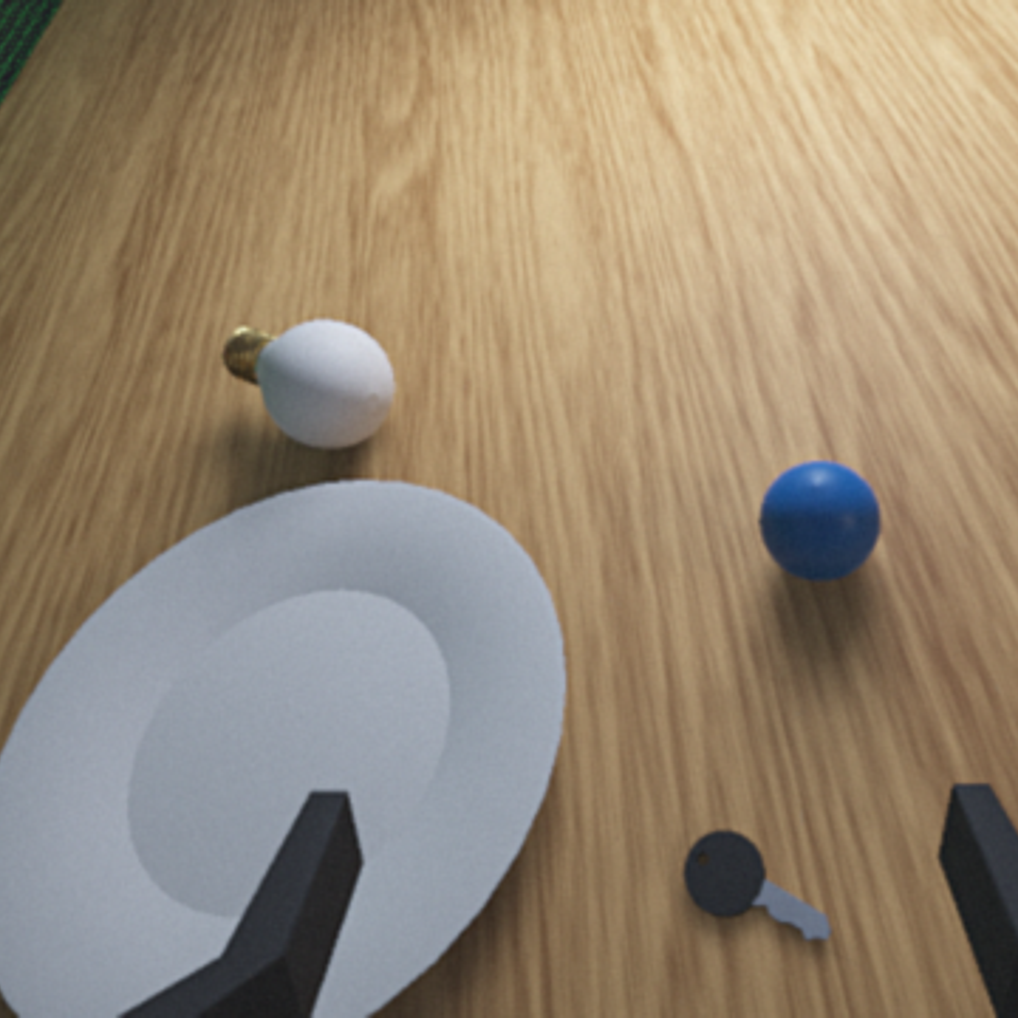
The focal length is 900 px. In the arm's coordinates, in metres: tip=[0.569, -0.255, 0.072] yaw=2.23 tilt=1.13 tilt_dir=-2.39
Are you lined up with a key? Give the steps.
Key: pixel (745, 883)
Going straight down, the gripper lands at: (761, 1006)
Error right in the picture ≈ -0.002 m
Error up in the picture ≈ 0.032 m
Picture right, in the arm's axes = (cos(yaw), sin(yaw)) = (cos(2.23), sin(2.23)) = (-0.612, 0.790)
Picture up, in the arm's axes = (-sin(yaw), cos(yaw)) = (-0.790, -0.612)
Move = error right × picture right + error up × picture up = -0.002 × (-0.612, 0.790) + 0.032 × (-0.790, -0.612) = (-0.024, -0.021) m
Target = tip + move = (0.569, -0.255) + (-0.024, -0.021) = (0.545, -0.276) m
Distance to move = √((-0.024)² + (-0.021)²) = 0.032 m
Lined up (within 0.02 m)? 0.032 ≥ 0.02, so no
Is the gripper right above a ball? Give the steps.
Ball: pixel (818, 521)
Going straight down, the gripper lands at: (761, 1006)
Error right in the picture ≈ 0.034 m
Error up in the picture ≈ 0.135 m
Picture right, in the arm's axes = (cos(yaw), sin(yaw)) = (cos(2.23), sin(2.23)) = (-0.612, 0.790)
Picture up, in the arm's axes = (-sin(yaw), cos(yaw)) = (-0.790, -0.612)
Move = error right × picture right + error up × picture up = 0.034 × (-0.612, 0.790) + 0.135 × (-0.790, -0.612) = (-0.127, -0.056) m
Target = tip + move = (0.569, -0.255) + (-0.127, -0.056) = (0.442, -0.311) m
Distance to move = √((-0.127)² + (-0.056)²) = 0.139 m
Lined up (within 0.02 m)? 0.139 ≥ 0.02, so no
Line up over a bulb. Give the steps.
Bulb: pixel (315, 380)
Going straight down, the gripper lands at: (761, 1006)
Error right in the picture ≈ -0.163 m
Error up in the picture ≈ 0.230 m
Picture right, in the arm's axes = (cos(yaw), sin(yaw)) = (cos(2.23), sin(2.23)) = (-0.612, 0.790)
Picture up, in the arm's axes = (-sin(yaw), cos(yaw)) = (-0.790, -0.612)
Move = error right × picture right + error up × picture up = -0.163 × (-0.612, 0.790) + 0.230 × (-0.790, -0.612) = (-0.082, -0.270) m
Target = tip + move = (0.569, -0.255) + (-0.082, -0.270) = (0.487, -0.525) m
Distance to move = √((-0.082)² + (-0.270)²) = 0.282 m
Lined up before moving (within 0.02 m)? 0.282 ≥ 0.02, so no
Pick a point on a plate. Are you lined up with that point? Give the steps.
Plate: pixel (255, 714)
Going straight down, the gripper lands at: (761, 1006)
Error right in the picture ≈ -0.180 m
Error up in the picture ≈ 0.102 m
Picture right, in the arm's axes = (cos(yaw), sin(yaw)) = (cos(2.23), sin(2.23)) = (-0.612, 0.790)
Picture up, in the arm's axes = (-sin(yaw), cos(yaw)) = (-0.790, -0.612)
Move = error right × picture right + error up × picture up = -0.180 × (-0.612, 0.790) + 0.102 × (-0.790, -0.612) = (0.030, -0.205) m
Target = tip + move = (0.569, -0.255) + (0.030, -0.205) = (0.599, -0.460) m
Distance to move = √(0.030² + (-0.205)²) = 0.207 m
Lined up (within 0.02 m)? 0.207 ≥ 0.02, so no
